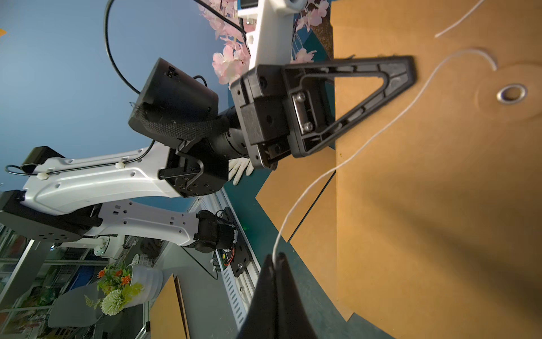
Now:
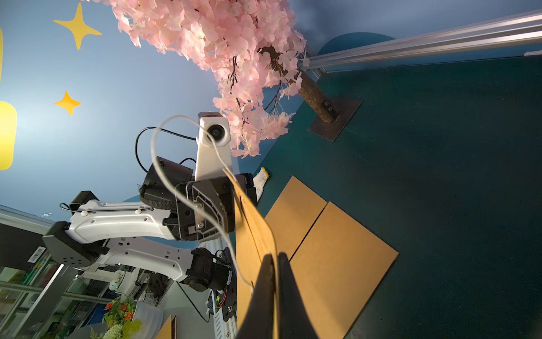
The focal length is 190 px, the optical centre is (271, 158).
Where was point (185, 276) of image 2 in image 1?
[192, 241]
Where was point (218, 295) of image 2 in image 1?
[224, 253]
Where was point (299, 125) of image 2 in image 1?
hidden
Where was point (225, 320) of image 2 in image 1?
[236, 276]
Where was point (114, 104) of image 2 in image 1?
[62, 33]
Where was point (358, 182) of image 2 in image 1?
hidden
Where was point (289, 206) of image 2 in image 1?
[299, 162]
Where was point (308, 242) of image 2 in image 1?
[325, 198]
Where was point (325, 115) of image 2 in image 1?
hidden
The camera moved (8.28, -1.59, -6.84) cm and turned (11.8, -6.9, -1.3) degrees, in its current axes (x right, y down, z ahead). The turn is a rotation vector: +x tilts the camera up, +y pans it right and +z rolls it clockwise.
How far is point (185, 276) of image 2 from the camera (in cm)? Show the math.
Same point in image 1: (192, 241)
Lens distortion: small, but non-square pixels can throw off triangulation
Estimated depth ~ 49.0 cm
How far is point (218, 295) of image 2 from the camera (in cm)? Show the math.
Same point in image 1: (224, 253)
Lens distortion: small, but non-square pixels can throw off triangulation
Estimated depth ~ 59.8 cm
